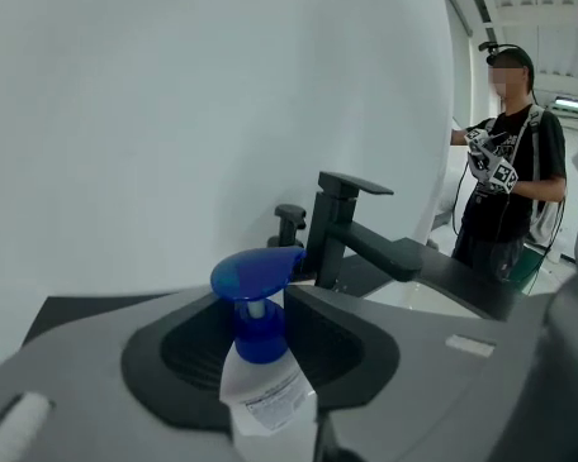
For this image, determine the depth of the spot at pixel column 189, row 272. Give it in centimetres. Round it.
around 25 cm

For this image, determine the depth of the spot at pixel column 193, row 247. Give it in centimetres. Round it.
around 24 cm

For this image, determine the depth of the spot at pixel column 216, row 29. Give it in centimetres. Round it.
around 13 cm

